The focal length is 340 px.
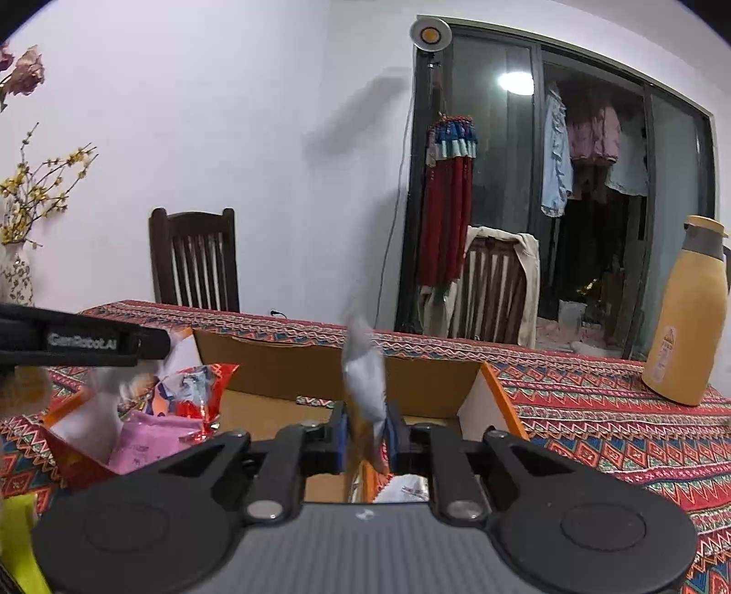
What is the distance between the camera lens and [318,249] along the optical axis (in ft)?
6.121

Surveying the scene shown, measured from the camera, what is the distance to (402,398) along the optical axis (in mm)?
344

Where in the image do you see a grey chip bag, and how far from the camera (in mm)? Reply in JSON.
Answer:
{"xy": [366, 379], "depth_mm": 107}

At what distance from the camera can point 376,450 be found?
0.115m

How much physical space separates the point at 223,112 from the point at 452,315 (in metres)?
1.256

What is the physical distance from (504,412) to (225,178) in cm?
120.0

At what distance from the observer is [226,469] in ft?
0.222

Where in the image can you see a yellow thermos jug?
(685, 320)

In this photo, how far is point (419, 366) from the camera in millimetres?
332

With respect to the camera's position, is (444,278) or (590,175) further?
(590,175)

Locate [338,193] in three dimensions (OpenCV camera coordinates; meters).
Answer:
(-0.155, -0.757, 1.772)

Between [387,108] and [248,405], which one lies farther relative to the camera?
[387,108]

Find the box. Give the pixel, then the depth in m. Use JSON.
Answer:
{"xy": [297, 366], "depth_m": 0.347}

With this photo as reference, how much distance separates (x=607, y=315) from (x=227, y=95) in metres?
3.799

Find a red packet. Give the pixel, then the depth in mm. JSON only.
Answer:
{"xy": [197, 393], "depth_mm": 251}

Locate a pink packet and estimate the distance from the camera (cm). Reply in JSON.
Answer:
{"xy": [151, 439], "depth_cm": 19.1}

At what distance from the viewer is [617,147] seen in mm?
1756

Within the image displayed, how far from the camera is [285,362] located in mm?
348

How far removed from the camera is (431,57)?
120.4 centimetres

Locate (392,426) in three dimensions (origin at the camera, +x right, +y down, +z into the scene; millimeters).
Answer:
(8, 31, 105)

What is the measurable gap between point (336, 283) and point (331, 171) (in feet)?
2.105

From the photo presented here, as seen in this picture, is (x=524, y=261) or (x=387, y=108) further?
(x=387, y=108)
